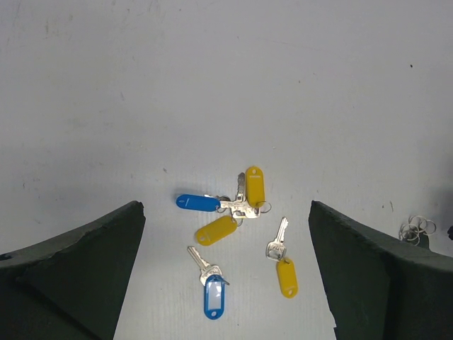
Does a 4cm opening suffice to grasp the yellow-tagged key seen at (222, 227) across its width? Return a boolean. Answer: True
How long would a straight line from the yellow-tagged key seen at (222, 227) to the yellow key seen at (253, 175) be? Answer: Just about 7.1cm.
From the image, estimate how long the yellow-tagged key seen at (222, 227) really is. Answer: About 4.8cm.
